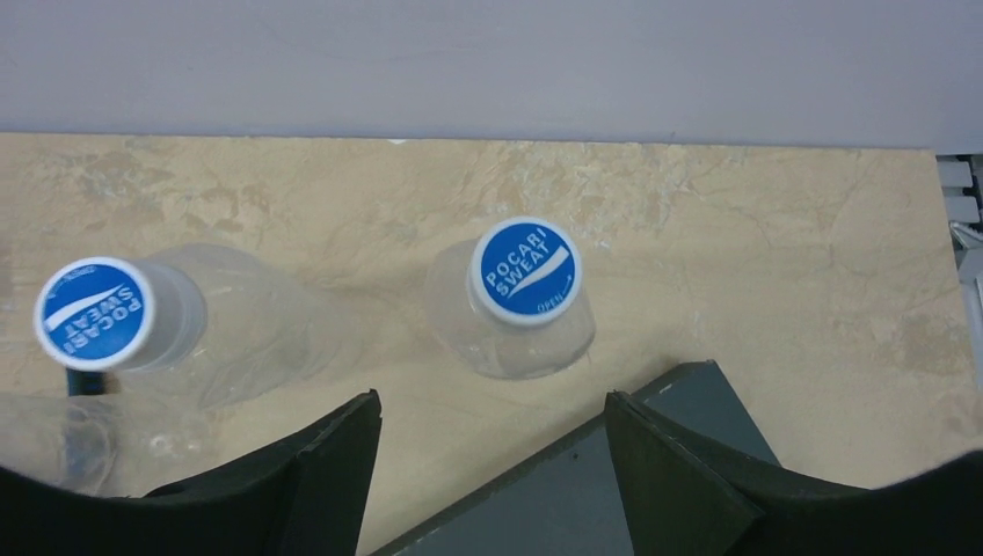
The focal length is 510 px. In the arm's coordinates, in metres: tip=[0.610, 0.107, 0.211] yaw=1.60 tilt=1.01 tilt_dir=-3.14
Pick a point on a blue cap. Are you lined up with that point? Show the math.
Blue cap: pixel (93, 307)
Going straight down, the gripper lands at: (483, 418)
Offset right in the image ≈ -0.100 m
Offset up in the image ≈ 0.025 m
Image right, in the arm's axes = (cos(yaw), sin(yaw)) = (cos(1.60), sin(1.60)) = (-0.029, 1.000)
Image up, in the arm's axes = (-sin(yaw), cos(yaw)) = (-1.000, -0.029)
Move = offset right × image right + offset up × image up = -0.100 × (-0.029, 1.000) + 0.025 × (-1.000, -0.029) = (-0.022, -0.101) m
Target = tip + move = (0.610, 0.107) + (-0.022, -0.101) = (0.588, 0.006) m
Distance to move = √((-0.022)² + (-0.101)²) = 0.103 m
Lined up (within 0.02 m)? 0.103 ≥ 0.02, so no
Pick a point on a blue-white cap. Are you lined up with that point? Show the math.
Blue-white cap: pixel (526, 269)
Going straight down, the gripper lands at: (483, 418)
Offset right in the image ≈ 0.008 m
Offset up in the image ≈ 0.034 m
Image right, in the arm's axes = (cos(yaw), sin(yaw)) = (cos(1.60), sin(1.60)) = (-0.029, 1.000)
Image up, in the arm's axes = (-sin(yaw), cos(yaw)) = (-1.000, -0.029)
Move = offset right × image right + offset up × image up = 0.008 × (-0.029, 1.000) + 0.034 × (-1.000, -0.029) = (-0.034, 0.007) m
Target = tip + move = (0.610, 0.107) + (-0.034, 0.007) = (0.576, 0.114) m
Distance to move = √((-0.034)² + 0.007²) = 0.035 m
Lined up (within 0.02 m)? 0.035 ≥ 0.02, so no
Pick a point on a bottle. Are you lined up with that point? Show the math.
Bottle: pixel (189, 319)
Going straight down, the gripper lands at: (483, 418)
Offset right in the image ≈ -0.085 m
Offset up in the image ≈ 0.025 m
Image right, in the arm's axes = (cos(yaw), sin(yaw)) = (cos(1.60), sin(1.60)) = (-0.029, 1.000)
Image up, in the arm's axes = (-sin(yaw), cos(yaw)) = (-1.000, -0.029)
Move = offset right × image right + offset up × image up = -0.085 × (-0.029, 1.000) + 0.025 × (-1.000, -0.029) = (-0.023, -0.086) m
Target = tip + move = (0.610, 0.107) + (-0.023, -0.086) = (0.587, 0.021) m
Distance to move = √((-0.023)² + (-0.086)²) = 0.089 m
Lined up (within 0.02 m)? 0.089 ≥ 0.02, so no
